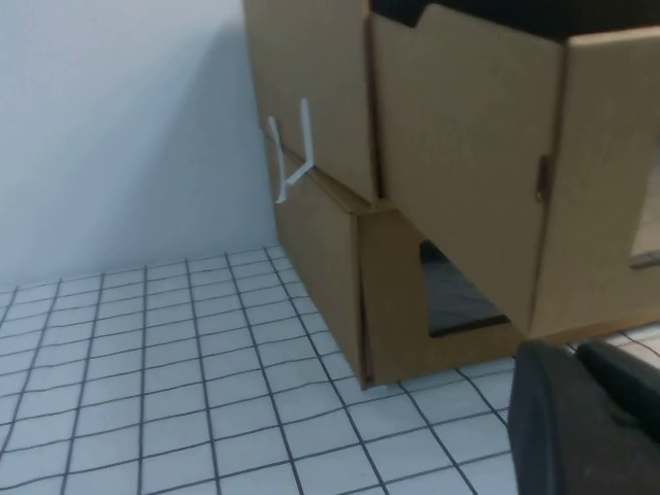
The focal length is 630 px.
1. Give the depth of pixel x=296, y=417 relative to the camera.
about 444 mm
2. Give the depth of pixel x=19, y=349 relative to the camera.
about 585 mm
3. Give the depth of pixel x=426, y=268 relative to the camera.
about 476 mm
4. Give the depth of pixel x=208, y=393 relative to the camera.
about 483 mm
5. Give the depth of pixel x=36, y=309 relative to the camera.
about 665 mm
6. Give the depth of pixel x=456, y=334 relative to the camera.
about 486 mm
